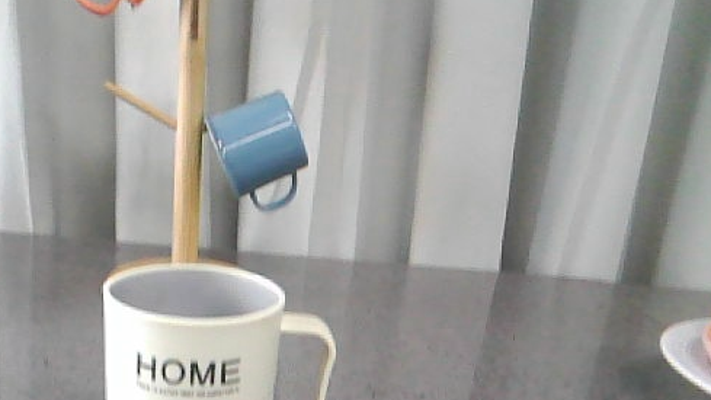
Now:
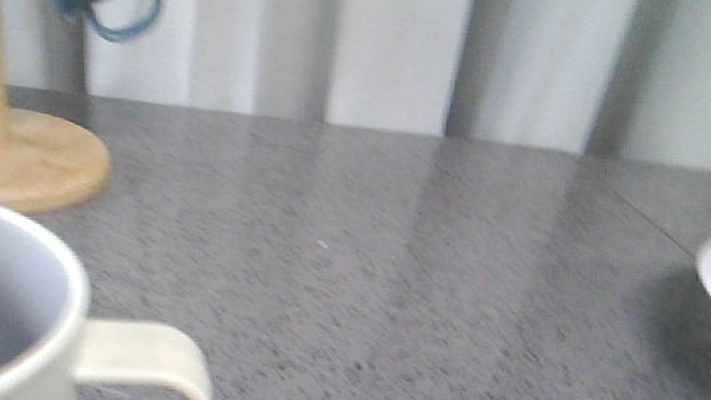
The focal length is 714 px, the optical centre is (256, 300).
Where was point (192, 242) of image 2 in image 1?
hidden
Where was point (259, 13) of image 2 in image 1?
[358, 192]
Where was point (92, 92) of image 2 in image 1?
[241, 249]
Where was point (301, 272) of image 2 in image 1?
[388, 349]
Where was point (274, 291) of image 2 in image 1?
[369, 358]
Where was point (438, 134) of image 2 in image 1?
[494, 270]
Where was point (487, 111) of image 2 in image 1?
[535, 253]
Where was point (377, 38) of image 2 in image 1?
[443, 205]
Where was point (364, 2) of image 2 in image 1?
[432, 181]
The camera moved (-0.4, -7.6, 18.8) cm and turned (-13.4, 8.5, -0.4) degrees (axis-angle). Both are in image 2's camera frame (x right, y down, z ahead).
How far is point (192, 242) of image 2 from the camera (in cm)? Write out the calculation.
Match in image 1: hidden, so can't triangulate
Depth: about 36.5 cm
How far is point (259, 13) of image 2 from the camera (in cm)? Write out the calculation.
Match in image 1: (358, 192)
Lens distortion: small
Without the rotation = (358, 192) rotated by (13.4, -8.5, 0.4) degrees = (255, 14)
Disparity in x = 255 - 259 = -4 px, too small to triangulate
Depth: about 52.1 cm
